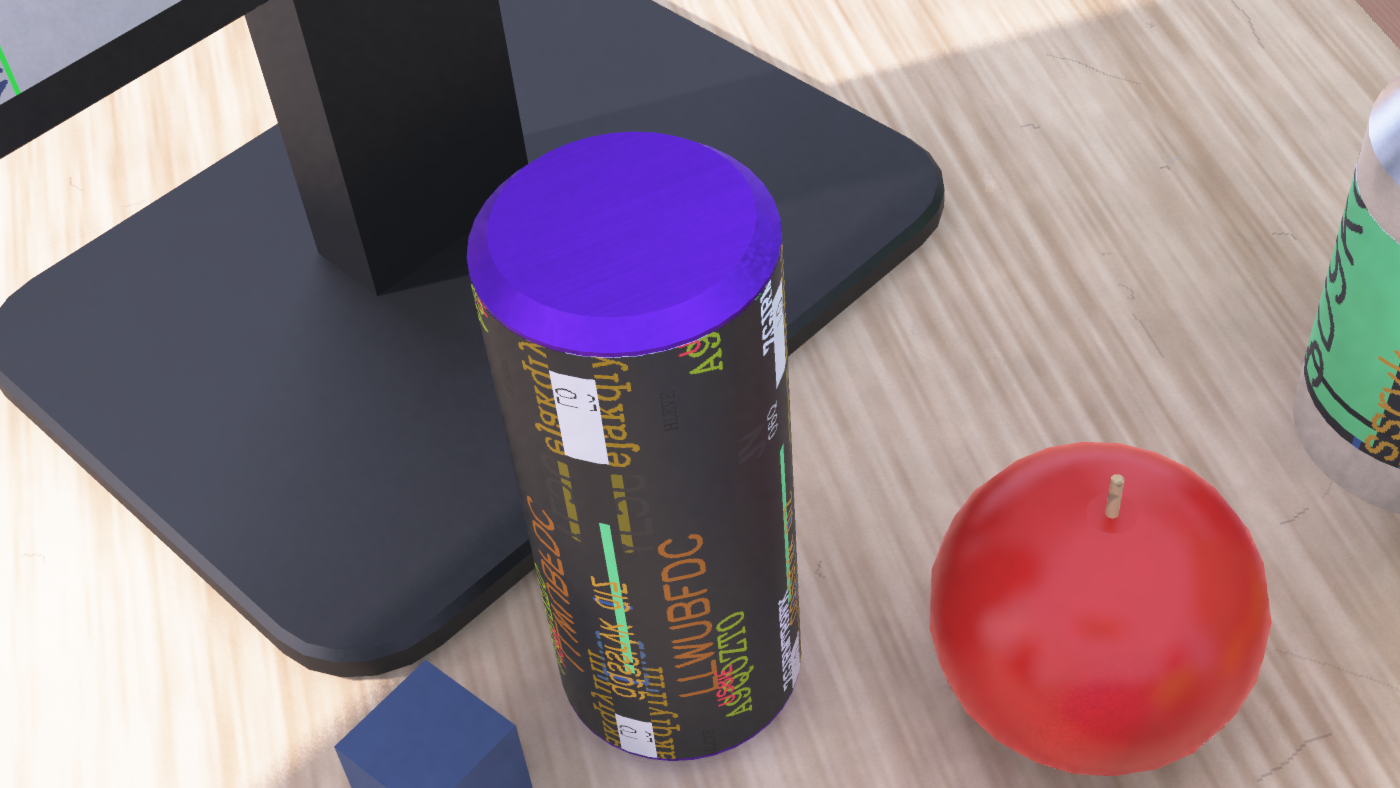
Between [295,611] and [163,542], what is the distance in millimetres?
47

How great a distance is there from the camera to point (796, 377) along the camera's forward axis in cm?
45.5

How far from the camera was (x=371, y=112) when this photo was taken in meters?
0.436

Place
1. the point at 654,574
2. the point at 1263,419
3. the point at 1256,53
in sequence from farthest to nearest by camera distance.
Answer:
1. the point at 1256,53
2. the point at 1263,419
3. the point at 654,574

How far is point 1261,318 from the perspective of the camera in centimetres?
45.8

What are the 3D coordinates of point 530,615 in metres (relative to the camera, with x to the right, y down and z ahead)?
(-0.039, 0.050, 0.412)

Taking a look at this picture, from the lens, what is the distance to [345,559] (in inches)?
16.28

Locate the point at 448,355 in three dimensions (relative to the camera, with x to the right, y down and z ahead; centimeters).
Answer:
(-6.3, -1.0, 45.4)

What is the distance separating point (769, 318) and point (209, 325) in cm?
21.6

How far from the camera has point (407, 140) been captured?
0.449m

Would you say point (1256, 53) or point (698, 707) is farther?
point (1256, 53)

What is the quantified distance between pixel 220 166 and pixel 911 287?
19.7cm

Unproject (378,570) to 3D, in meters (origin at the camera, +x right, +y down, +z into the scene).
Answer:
(-0.073, 0.040, 0.411)

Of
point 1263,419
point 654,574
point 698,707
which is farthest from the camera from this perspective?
point 1263,419

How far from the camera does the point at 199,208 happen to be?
49.8 cm

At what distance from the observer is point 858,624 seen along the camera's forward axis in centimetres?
40.4

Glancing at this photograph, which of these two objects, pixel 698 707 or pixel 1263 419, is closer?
pixel 698 707

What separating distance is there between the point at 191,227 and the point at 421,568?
0.140 m

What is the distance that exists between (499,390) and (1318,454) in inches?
8.28

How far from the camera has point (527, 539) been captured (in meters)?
0.414

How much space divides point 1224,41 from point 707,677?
0.923 feet

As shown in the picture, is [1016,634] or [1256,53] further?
[1256,53]

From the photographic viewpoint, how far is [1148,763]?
0.350 meters
